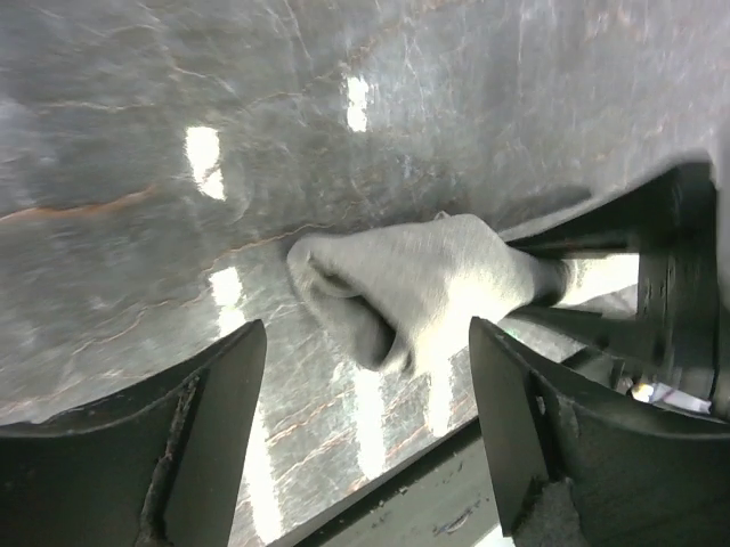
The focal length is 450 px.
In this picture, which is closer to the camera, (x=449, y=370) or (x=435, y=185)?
(x=435, y=185)

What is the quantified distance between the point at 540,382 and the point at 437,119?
0.151m

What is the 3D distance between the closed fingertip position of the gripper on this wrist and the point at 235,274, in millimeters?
57

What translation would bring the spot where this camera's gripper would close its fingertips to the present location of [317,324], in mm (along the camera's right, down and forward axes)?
(-23, 3, 52)

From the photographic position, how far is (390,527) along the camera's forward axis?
287mm

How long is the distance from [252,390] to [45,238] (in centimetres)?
7.5

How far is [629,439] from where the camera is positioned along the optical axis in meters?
0.057

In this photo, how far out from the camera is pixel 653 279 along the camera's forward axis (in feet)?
0.627

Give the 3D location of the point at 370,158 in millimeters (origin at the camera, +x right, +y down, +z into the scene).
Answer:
(-1, -50, 192)

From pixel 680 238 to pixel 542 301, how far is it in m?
0.072

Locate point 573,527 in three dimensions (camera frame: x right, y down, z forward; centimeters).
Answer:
(3.4, 4.3, 7.5)

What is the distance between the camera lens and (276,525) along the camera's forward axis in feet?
0.736

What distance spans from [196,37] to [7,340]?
0.108 metres

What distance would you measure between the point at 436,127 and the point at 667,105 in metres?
0.260

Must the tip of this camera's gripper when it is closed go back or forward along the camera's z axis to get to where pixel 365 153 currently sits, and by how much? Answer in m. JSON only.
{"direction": "forward", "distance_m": 0.040}

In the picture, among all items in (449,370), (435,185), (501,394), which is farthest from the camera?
(449,370)

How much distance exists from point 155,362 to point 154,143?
7.7cm

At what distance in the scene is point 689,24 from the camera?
334 mm

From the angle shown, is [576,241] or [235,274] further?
[576,241]

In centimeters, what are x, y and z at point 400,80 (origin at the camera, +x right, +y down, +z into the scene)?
(1.3, -8.3, 19.0)

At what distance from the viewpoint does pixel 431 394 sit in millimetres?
272

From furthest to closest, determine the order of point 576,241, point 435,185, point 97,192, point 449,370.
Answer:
point 449,370 > point 435,185 > point 576,241 > point 97,192

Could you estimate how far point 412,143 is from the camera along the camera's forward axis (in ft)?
0.669

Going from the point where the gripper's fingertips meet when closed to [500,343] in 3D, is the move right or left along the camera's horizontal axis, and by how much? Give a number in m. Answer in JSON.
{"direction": "right", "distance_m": 0.036}

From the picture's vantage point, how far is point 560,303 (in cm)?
24.0

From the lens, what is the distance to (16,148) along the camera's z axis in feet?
0.393
